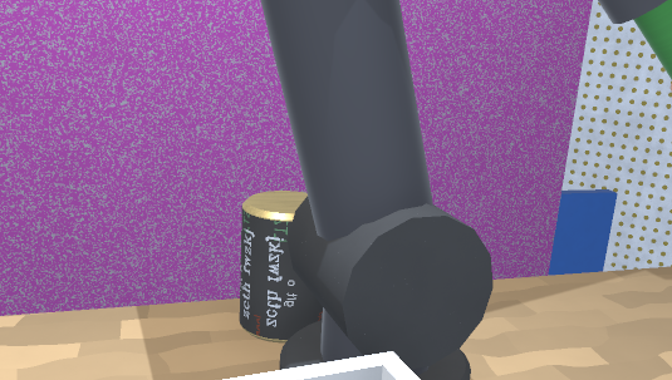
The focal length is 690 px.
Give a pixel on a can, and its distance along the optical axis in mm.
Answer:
[271, 271], 538 mm

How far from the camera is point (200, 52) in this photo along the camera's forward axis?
2.647 feet

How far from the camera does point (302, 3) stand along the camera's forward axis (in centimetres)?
36.5

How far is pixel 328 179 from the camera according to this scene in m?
0.404

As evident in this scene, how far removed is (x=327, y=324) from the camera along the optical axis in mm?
454

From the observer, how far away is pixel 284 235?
1.737ft

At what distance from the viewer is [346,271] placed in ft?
1.296
